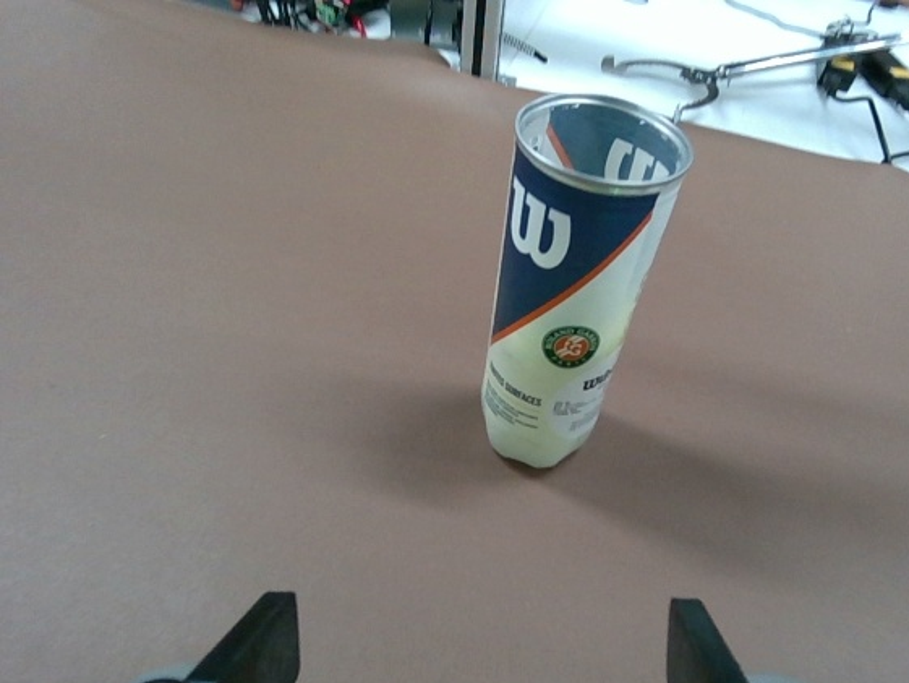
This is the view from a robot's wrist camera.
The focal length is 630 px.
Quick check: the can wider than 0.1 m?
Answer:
No
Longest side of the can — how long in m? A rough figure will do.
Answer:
Looks like 0.21 m.
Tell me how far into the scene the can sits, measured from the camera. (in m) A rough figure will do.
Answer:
0.27 m or so.
